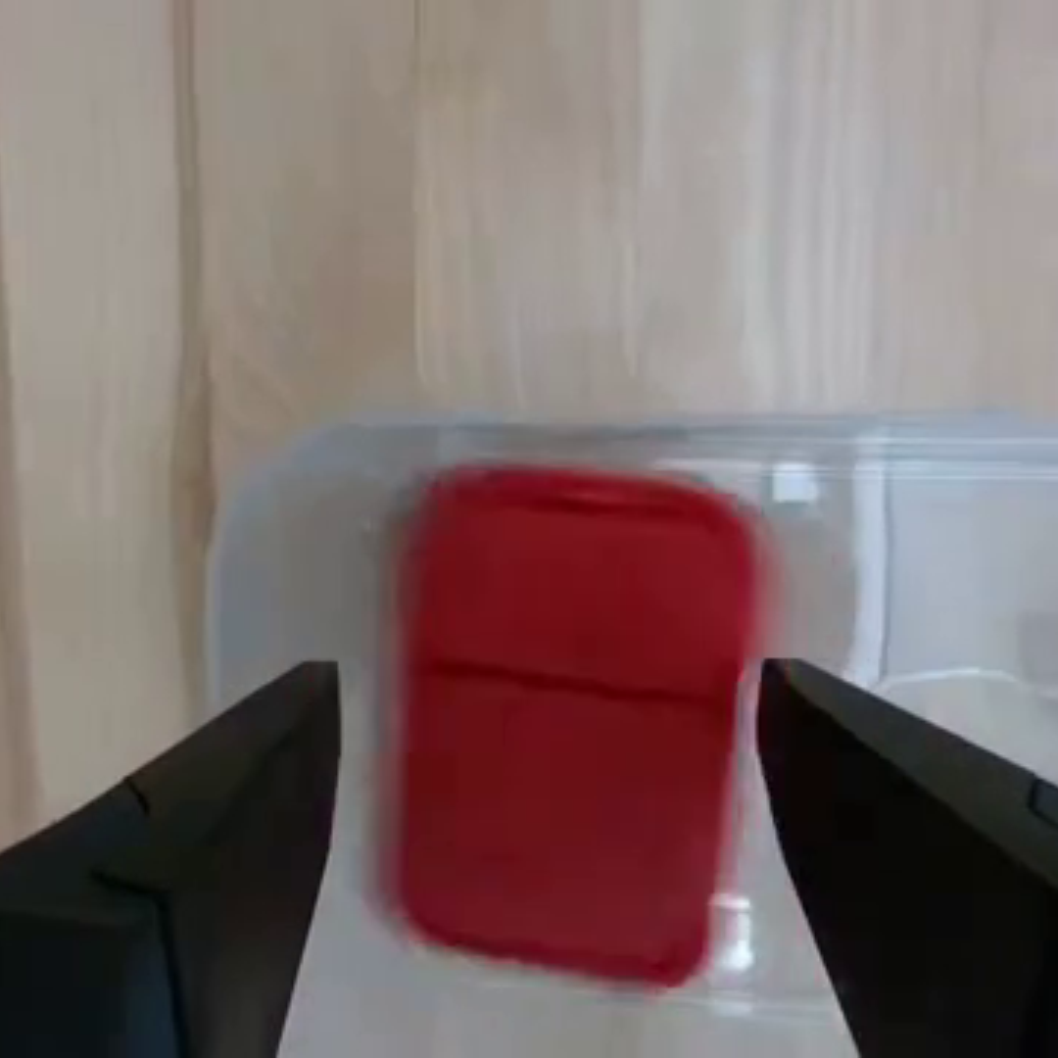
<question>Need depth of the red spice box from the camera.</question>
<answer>~12.0 cm.</answer>
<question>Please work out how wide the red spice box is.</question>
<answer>~4.3 cm.</answer>
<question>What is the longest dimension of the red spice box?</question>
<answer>~6.5 cm.</answer>
